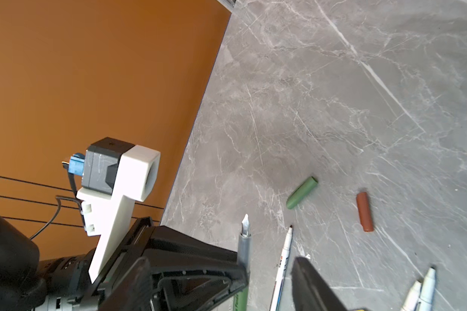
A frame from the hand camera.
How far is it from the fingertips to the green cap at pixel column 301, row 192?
12.0 inches
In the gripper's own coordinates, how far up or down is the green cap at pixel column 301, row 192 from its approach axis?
6.4 inches down
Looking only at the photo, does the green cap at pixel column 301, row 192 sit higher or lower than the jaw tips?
higher
